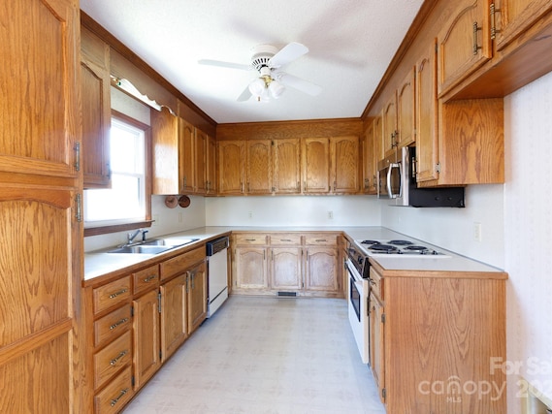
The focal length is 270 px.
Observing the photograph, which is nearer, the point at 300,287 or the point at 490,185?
the point at 490,185

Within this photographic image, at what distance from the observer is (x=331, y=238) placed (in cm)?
348

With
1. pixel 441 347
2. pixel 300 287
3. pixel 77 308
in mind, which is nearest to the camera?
pixel 77 308

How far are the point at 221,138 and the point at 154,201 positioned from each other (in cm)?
143

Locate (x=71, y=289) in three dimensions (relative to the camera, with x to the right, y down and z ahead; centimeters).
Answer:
(-86, 35, 115)

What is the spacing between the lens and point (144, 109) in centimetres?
270

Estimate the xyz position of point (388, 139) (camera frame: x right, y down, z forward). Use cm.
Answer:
(102, -62, 244)

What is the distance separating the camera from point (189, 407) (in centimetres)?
171

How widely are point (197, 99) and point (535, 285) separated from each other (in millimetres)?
3015

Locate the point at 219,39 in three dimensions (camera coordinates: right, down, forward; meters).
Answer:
(-0.37, -1.11, 1.79)

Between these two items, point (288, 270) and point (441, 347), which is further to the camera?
point (288, 270)

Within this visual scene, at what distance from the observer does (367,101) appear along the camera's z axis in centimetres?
297

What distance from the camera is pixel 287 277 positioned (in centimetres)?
355

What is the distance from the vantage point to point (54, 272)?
108cm

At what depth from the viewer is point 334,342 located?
243 centimetres

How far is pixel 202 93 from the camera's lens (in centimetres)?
271

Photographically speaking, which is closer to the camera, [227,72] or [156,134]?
[227,72]

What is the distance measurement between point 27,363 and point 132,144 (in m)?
2.13

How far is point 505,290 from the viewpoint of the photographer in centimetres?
138

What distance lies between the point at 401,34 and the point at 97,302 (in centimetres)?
241

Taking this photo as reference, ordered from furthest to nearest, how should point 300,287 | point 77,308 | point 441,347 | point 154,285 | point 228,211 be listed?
point 228,211 → point 300,287 → point 154,285 → point 441,347 → point 77,308

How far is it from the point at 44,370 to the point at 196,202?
2.98m

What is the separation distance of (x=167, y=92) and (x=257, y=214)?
2.12 m
